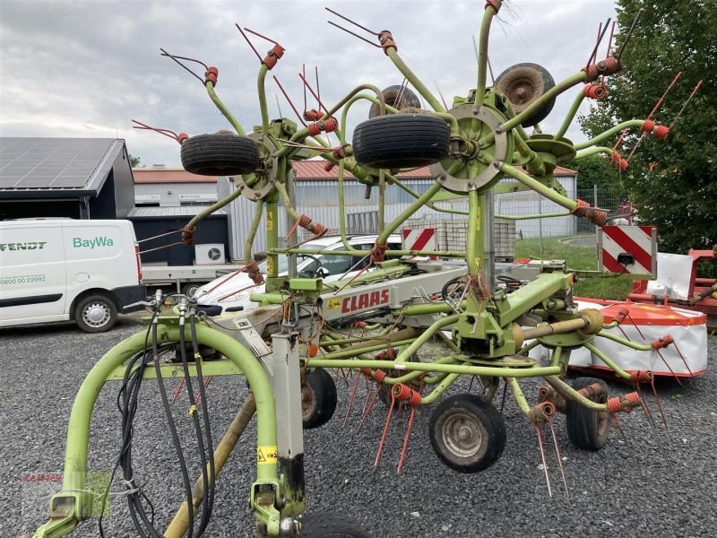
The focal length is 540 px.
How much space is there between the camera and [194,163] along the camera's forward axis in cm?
296

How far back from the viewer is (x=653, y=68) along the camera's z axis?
7.65 meters

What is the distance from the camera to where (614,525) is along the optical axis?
283 centimetres

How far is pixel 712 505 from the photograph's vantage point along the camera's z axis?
117 inches

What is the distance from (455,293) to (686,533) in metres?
1.72

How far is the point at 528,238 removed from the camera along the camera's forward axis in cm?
1412

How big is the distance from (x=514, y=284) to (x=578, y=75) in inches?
76.4

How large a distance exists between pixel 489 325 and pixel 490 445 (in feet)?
1.95

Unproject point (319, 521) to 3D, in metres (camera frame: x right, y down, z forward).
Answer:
(-0.14, 0.93, 2.00)

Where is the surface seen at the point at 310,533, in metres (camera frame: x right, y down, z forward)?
(-0.17, 0.95, 1.95)

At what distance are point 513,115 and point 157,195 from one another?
102ft

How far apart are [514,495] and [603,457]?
86 cm

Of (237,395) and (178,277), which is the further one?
(178,277)

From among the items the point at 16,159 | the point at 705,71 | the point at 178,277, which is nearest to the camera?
the point at 705,71

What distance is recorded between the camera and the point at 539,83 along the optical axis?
152 inches

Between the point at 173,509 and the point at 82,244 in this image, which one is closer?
the point at 173,509

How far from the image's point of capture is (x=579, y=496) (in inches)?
124

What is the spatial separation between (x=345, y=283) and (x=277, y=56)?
5.09ft

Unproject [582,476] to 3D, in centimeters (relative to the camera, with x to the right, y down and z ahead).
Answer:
(139, 129, 338)

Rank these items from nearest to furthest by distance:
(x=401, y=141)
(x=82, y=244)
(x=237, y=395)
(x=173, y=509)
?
(x=401, y=141) → (x=173, y=509) → (x=237, y=395) → (x=82, y=244)

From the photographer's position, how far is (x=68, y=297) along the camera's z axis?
29.0 ft

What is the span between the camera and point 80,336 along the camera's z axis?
876cm

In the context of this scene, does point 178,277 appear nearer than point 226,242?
Yes
